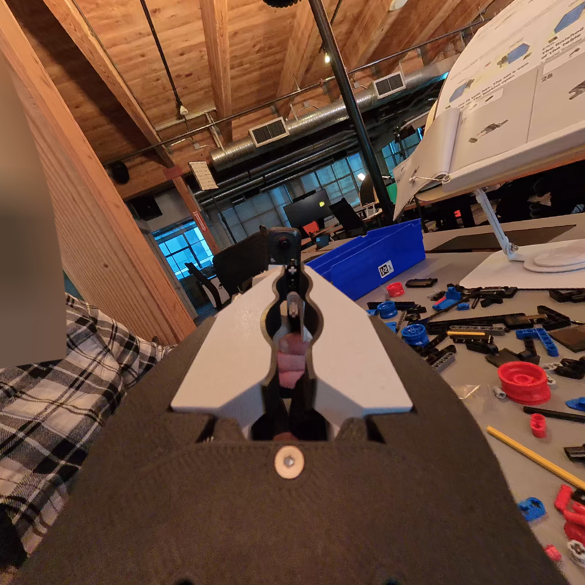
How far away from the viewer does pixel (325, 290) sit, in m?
0.109 m
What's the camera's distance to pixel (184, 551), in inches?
1.5 in
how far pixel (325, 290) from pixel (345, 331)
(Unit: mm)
26 mm
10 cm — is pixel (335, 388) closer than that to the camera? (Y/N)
Y
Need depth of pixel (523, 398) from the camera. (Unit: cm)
20.2 cm
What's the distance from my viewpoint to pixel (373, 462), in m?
0.049 m
